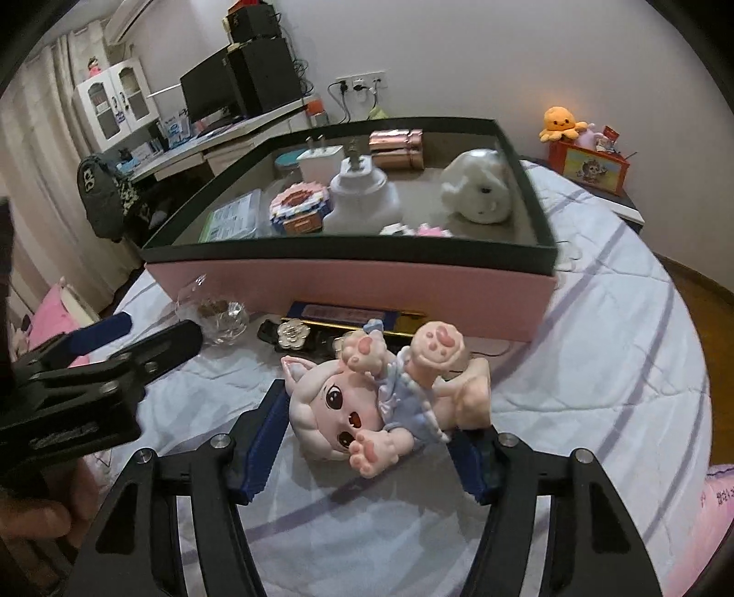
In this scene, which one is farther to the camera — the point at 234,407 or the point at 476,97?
the point at 476,97

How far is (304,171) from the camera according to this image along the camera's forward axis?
23.1cm

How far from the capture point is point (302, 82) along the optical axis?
1043 mm

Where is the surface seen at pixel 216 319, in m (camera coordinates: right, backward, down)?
(-0.092, -0.163, 0.003)

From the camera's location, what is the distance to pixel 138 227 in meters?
1.279

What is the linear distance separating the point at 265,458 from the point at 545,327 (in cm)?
14.7

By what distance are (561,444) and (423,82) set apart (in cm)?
134.2

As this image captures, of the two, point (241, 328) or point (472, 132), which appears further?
point (472, 132)

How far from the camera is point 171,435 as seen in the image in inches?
5.15

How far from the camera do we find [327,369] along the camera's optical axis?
0.098m

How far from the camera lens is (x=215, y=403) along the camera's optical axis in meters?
0.142

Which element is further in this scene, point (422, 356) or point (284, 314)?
point (284, 314)

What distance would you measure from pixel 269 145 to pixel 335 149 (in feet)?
0.502

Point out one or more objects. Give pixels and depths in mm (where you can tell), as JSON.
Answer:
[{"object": "dark ornate case", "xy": [316, 330], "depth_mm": 143}, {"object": "pink doll figurine", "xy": [375, 404], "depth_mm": 90}, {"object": "clear glass bottle", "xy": [220, 322]}, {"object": "orange plush", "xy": [562, 122], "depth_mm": 657}]

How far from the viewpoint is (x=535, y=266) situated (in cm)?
9.8

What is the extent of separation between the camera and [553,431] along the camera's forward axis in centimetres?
9.8

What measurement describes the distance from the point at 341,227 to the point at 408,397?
13.5cm

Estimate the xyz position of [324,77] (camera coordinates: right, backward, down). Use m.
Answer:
(-0.184, -1.010, -1.156)
